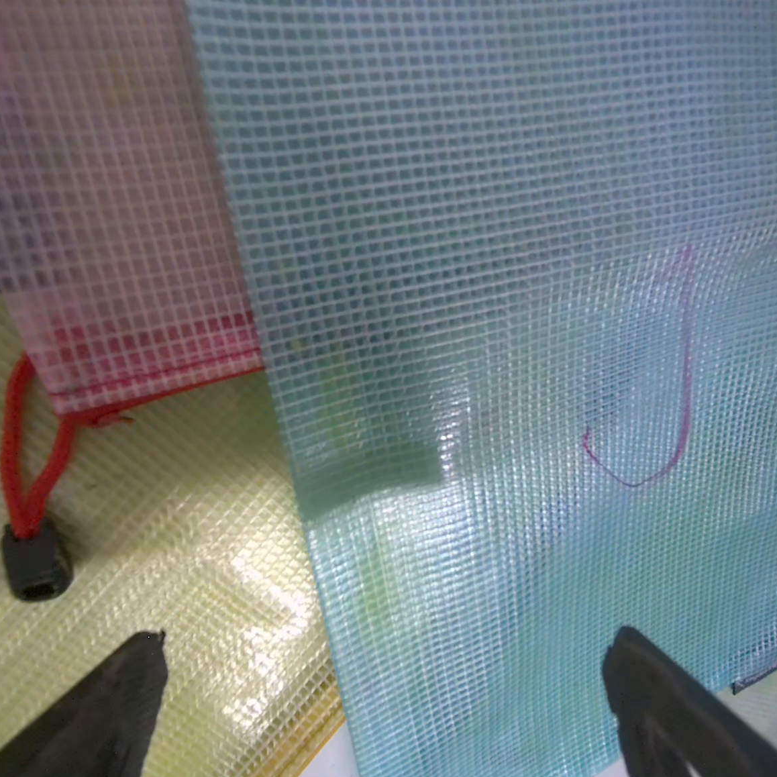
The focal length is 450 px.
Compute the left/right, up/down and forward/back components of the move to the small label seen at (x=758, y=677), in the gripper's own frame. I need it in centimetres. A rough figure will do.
18 cm to the right, 12 cm down, 7 cm forward
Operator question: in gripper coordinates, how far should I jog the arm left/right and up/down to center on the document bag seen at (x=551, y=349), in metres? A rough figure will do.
0.05 m to the right, 0.04 m up
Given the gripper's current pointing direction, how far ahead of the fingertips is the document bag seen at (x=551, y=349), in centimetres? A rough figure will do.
6 cm
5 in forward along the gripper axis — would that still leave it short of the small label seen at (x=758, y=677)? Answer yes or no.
no
